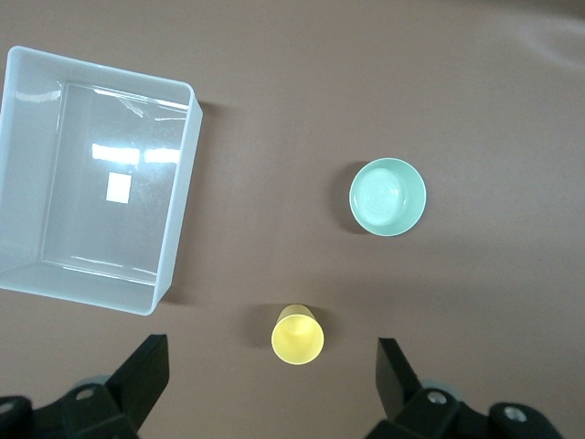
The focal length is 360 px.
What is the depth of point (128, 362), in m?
0.125
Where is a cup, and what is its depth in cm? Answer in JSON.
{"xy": [297, 334], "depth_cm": 58.8}
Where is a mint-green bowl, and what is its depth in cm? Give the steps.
Pixel: (388, 191)
Endpoints: (387, 158), (387, 235)
Span in the image = 235 − 158 = 77 px
Actual span ≈ 12.2 cm
Depth = focal length × actual span / span in the image = 360 × 12.2 / 77 = 57.0 cm
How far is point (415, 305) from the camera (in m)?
0.607
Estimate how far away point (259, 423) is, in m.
0.612
